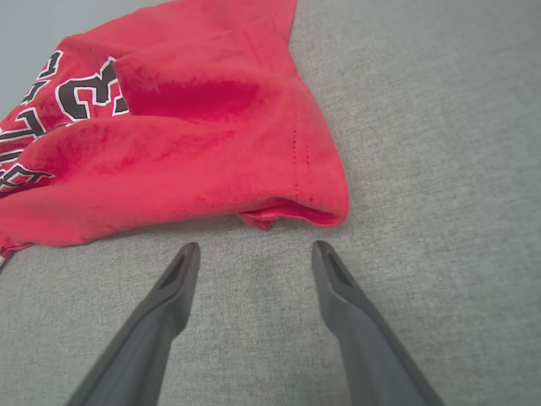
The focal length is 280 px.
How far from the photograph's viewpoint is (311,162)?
0.116 meters

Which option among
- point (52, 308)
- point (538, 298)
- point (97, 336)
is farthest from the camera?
point (52, 308)

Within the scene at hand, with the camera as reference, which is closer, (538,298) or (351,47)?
(538,298)

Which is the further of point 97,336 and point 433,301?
point 97,336

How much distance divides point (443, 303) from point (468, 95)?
82 mm

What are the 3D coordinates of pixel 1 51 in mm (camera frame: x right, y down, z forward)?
(-630, -358, 613)

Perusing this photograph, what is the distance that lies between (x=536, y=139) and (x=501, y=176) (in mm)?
18

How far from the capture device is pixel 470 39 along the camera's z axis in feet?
0.415

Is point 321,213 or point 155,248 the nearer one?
point 321,213

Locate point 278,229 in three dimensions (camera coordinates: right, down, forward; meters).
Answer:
(0.003, 0.012, 0.124)

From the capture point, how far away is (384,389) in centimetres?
5.4

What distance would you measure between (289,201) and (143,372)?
82 millimetres

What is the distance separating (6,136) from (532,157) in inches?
12.82

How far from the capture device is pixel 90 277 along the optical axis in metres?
0.159

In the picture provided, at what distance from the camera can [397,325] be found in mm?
94

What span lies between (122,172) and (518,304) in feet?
0.639

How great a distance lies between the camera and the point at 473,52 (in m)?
0.123

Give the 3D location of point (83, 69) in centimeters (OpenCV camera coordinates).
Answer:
(-14.9, -10.7, 21.8)

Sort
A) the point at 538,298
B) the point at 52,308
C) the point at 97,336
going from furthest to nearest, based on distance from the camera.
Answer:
the point at 52,308
the point at 97,336
the point at 538,298

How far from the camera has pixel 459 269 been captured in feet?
0.309

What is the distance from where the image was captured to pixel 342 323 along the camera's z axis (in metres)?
0.075

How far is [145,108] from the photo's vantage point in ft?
0.563
